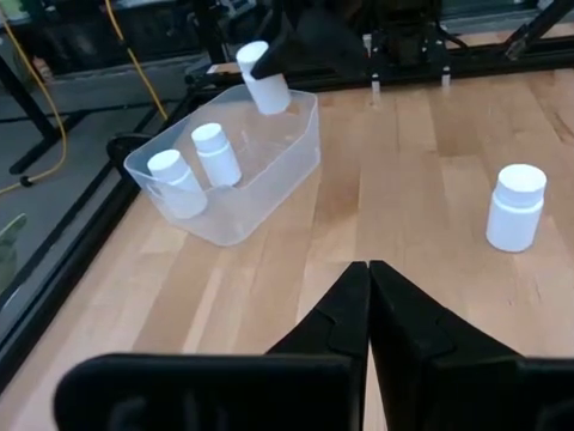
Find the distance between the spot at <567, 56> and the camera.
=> 0.516 m.
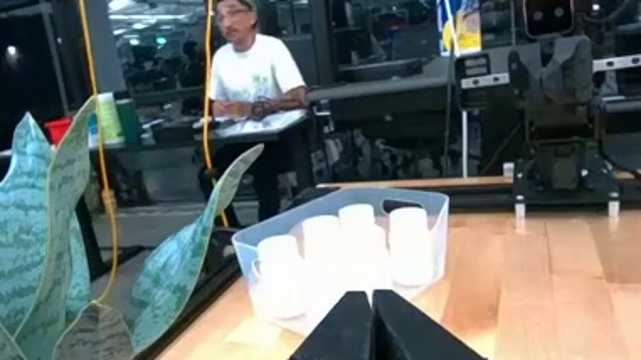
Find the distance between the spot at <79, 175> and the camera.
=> 0.201 m.
